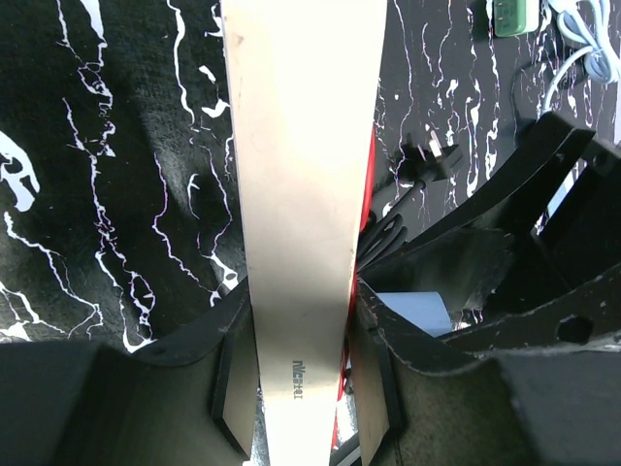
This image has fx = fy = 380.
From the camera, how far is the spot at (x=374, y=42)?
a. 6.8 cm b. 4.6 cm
a
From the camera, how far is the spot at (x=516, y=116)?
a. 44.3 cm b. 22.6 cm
a
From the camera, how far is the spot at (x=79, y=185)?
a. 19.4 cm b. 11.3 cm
a
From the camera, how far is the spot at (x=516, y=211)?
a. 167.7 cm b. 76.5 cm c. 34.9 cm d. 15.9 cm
d
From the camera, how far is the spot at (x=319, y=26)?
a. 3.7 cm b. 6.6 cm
b
